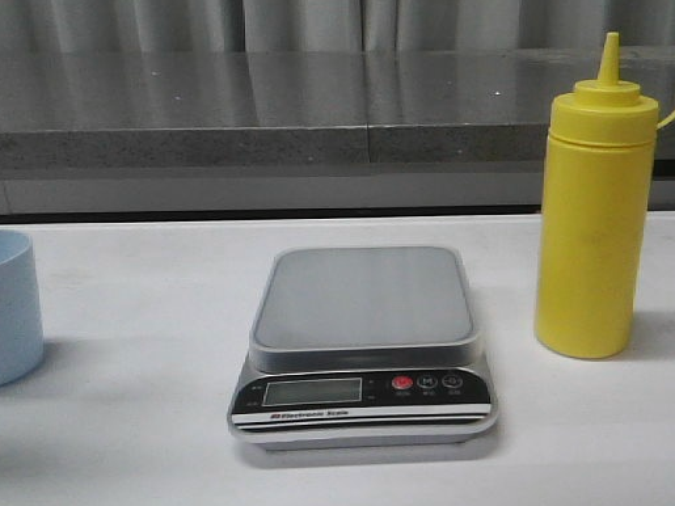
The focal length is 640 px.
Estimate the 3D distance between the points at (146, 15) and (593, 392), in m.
1.154
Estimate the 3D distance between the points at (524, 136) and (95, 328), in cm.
41.3
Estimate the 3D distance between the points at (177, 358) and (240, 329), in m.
0.049
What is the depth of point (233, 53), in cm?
121.5
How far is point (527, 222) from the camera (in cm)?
63.8
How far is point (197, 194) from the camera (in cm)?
66.8
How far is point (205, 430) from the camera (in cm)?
36.4
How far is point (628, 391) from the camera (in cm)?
39.2
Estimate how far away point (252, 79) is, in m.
1.248
